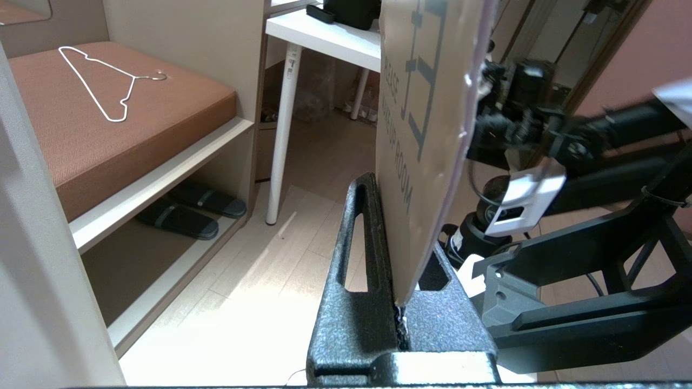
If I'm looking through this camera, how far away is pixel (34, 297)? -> 17.0 inches
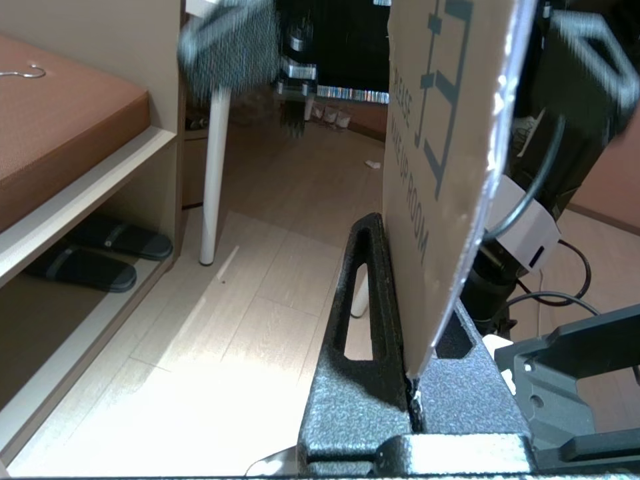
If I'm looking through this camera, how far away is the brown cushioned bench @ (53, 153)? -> 28.2 inches
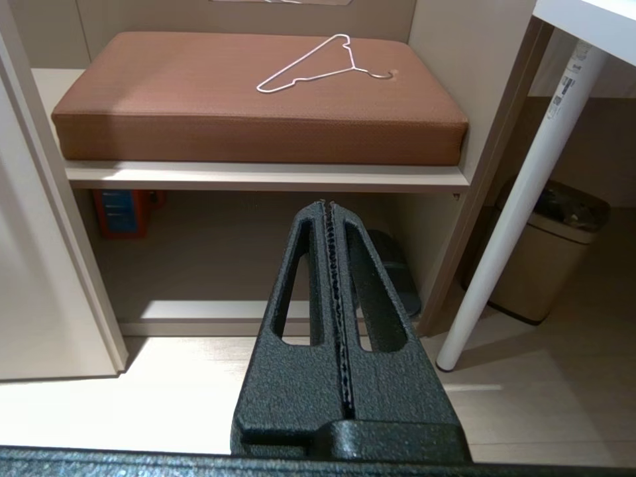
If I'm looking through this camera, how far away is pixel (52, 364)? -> 31.3 inches
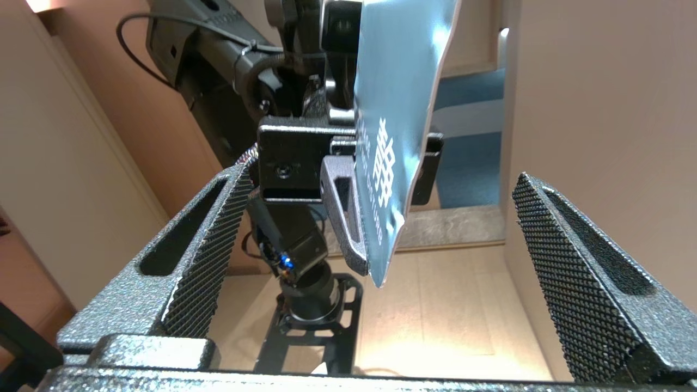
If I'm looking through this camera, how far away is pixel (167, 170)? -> 38.4 inches
